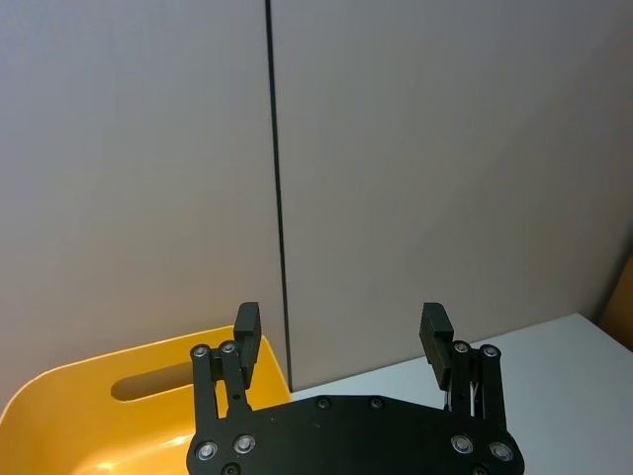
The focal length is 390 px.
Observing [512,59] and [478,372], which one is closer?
[478,372]

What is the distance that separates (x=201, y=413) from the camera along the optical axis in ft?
0.411

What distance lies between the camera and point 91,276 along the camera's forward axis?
0.301m

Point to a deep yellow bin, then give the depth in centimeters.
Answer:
(90, 397), 33.5 centimeters

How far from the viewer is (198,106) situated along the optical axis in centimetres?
26.5

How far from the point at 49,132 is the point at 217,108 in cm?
10.6

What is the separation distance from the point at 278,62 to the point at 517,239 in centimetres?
32.7

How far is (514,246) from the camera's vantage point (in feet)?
1.442

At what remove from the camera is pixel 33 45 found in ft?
0.726

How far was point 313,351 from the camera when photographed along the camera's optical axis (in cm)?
42.0

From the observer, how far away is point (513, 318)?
0.511 m

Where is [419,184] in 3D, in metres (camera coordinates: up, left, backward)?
(0.048, -0.093, -0.354)

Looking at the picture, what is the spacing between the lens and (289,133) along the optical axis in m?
0.294

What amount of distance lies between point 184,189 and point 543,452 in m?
0.426

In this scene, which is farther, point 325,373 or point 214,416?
point 325,373

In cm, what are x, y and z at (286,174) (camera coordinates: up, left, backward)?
(5.0, 2.5, -31.0)

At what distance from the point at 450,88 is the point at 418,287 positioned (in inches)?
8.10
